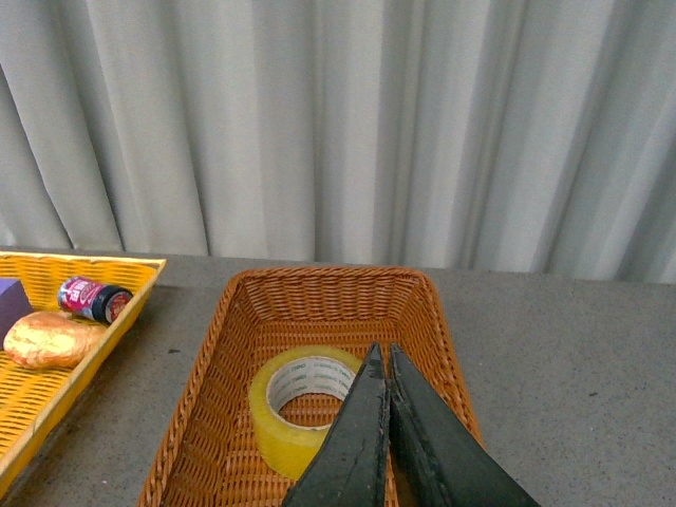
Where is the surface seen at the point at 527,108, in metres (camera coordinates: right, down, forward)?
(0.259, -0.206, 0.572)

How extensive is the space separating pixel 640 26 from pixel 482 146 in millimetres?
223

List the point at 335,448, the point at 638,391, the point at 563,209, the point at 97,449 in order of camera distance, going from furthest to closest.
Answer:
the point at 563,209 → the point at 638,391 → the point at 97,449 → the point at 335,448

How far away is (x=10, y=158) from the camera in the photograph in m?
0.608

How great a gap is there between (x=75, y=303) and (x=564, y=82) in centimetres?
67.0

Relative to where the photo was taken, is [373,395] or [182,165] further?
[182,165]

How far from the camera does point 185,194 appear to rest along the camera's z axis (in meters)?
0.634

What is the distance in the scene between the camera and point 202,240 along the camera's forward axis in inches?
27.07

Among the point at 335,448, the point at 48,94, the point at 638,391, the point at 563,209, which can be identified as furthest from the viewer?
the point at 563,209

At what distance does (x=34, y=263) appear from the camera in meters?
0.575

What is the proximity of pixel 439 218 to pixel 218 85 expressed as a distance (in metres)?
0.369

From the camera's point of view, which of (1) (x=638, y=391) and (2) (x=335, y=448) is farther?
(1) (x=638, y=391)

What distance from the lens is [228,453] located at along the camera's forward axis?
0.377 meters

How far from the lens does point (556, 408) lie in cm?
43.5

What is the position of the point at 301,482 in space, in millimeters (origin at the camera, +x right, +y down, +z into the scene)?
(-5, 32, 60)

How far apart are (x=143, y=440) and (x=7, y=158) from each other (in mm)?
483

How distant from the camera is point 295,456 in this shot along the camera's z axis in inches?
13.05

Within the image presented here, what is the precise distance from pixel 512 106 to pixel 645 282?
35.8cm

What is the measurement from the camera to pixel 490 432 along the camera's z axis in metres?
0.409

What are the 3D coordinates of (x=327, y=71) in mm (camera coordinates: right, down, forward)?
(-14, -249, 557)

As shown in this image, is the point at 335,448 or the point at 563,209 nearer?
the point at 335,448

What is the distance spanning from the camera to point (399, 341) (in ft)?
1.665

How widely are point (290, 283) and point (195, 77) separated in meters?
0.310
